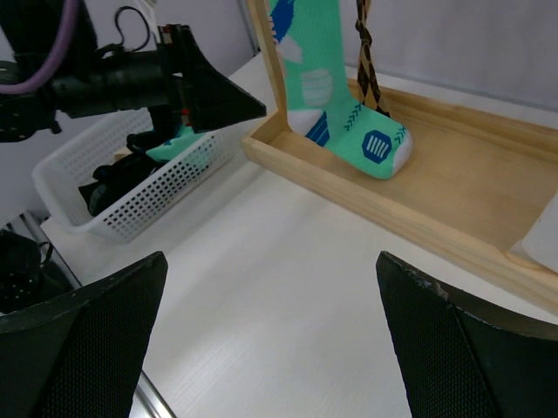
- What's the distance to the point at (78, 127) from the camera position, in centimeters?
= 73.9
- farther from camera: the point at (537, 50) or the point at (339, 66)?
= point at (537, 50)
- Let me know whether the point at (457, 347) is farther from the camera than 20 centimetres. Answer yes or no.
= no
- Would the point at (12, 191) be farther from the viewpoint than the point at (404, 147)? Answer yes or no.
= yes
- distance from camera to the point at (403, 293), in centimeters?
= 12.1
